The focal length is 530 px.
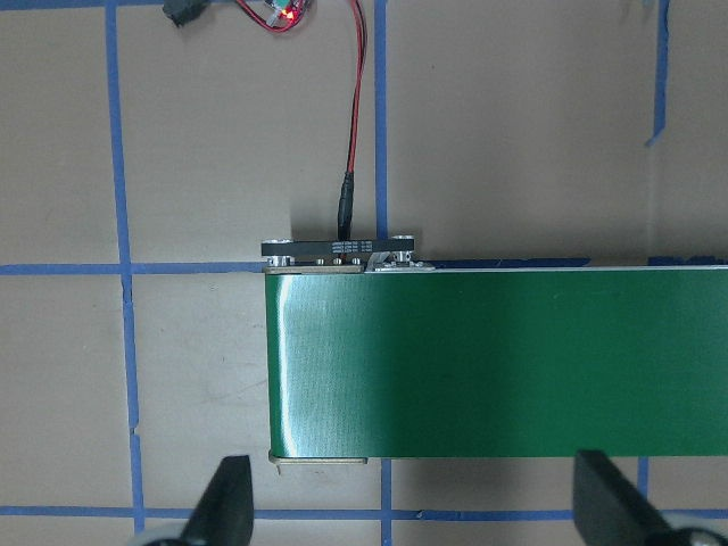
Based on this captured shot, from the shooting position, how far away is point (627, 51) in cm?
45.8

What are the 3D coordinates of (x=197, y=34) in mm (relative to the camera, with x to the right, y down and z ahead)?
(-151, -214, 468)

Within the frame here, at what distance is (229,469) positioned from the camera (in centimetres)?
13.6

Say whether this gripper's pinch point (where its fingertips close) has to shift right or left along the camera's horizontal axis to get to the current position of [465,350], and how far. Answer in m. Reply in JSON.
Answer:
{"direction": "right", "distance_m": 0.065}

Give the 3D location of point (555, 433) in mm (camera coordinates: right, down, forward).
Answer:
(148, 125, 416)

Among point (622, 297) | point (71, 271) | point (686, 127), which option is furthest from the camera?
point (71, 271)

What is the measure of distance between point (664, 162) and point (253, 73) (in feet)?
1.225

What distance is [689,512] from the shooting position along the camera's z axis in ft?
1.614

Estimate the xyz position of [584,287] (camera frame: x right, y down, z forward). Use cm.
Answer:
(16.7, 0.9, 40.5)

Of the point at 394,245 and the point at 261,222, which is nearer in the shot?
the point at 394,245

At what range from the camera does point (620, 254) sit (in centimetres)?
47.4

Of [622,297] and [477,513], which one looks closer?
[622,297]

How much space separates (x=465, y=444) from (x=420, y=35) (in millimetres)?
348

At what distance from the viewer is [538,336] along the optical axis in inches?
16.15

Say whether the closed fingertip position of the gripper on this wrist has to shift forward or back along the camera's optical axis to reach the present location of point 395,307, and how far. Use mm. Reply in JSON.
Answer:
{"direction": "forward", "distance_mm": 252}

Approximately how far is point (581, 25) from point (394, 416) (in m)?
0.370

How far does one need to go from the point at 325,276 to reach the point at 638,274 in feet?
0.786

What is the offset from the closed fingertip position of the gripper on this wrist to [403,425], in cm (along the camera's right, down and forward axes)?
(1.6, 6.3, 25.9)

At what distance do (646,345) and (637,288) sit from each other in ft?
0.148

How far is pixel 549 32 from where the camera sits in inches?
18.04

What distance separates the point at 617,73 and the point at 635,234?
0.142 metres

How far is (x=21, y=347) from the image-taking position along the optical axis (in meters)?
0.501

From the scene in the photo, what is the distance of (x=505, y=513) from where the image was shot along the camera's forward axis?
0.498 m

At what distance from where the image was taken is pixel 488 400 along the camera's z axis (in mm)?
416

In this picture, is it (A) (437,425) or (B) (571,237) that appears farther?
(B) (571,237)

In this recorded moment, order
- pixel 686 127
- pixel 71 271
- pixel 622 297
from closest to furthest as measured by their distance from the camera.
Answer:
1. pixel 622 297
2. pixel 686 127
3. pixel 71 271

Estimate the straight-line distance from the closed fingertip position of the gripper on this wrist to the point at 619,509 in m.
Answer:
0.062
